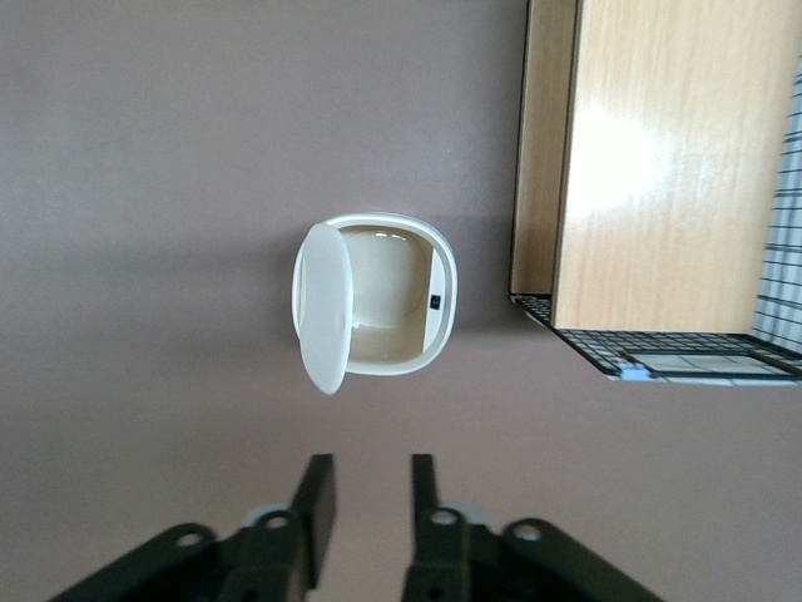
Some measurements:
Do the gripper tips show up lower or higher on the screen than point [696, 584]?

Higher.

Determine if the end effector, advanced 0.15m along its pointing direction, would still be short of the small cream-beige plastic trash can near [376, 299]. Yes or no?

Yes.

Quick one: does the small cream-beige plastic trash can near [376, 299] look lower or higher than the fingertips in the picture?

Higher.

